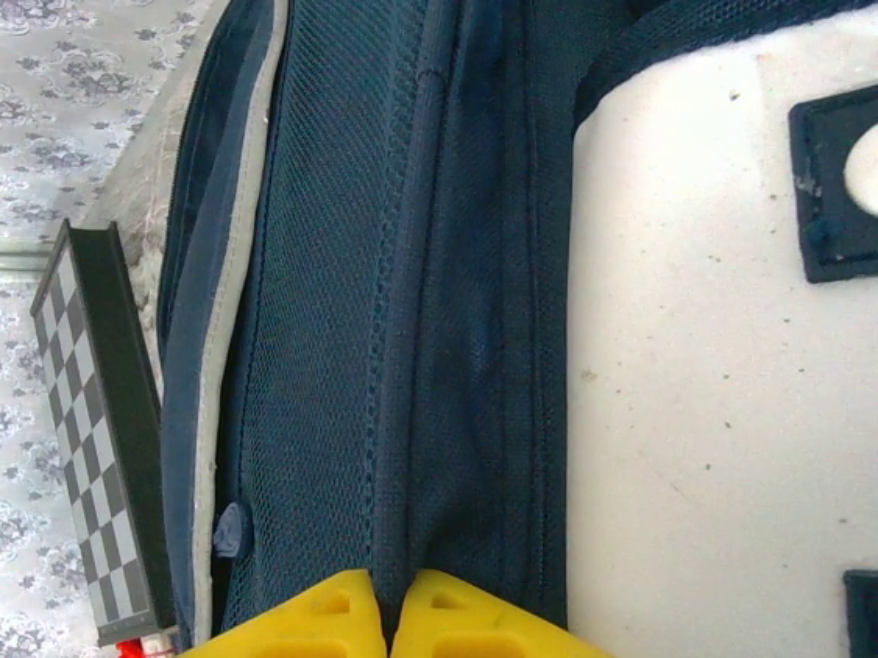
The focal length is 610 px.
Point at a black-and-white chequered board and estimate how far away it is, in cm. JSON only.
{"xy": [78, 382], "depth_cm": 54.2}
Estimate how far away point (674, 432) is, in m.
0.085
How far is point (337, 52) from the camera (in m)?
0.103
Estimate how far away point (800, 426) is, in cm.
7.5
